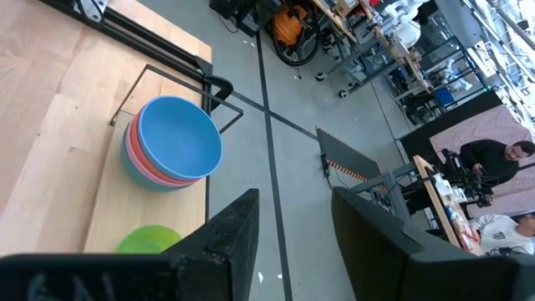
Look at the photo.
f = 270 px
**If every pixel's x were replaced by width minus x, which side would the green bowl seen at [151, 238] land on, right or left?**
Right

**Is the pink bowl seen at [135, 160] most distant from the right or left edge of the photo?**
Right

